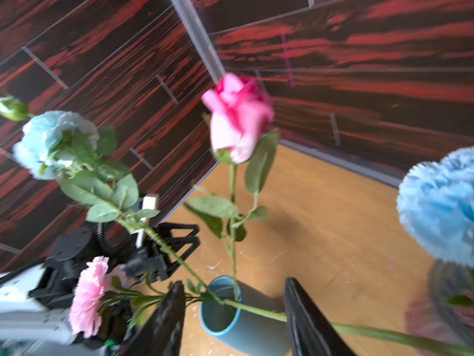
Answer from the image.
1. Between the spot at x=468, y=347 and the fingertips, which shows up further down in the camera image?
the spot at x=468, y=347
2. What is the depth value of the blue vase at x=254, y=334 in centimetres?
29.3
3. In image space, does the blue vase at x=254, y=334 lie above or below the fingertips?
below
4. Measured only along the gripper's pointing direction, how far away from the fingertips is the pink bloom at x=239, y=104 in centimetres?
7.7
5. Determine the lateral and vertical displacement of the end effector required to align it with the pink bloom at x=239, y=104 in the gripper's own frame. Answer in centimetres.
0.5 to the right and 6.8 up
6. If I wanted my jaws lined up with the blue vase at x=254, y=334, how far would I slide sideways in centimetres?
3.6 to the right
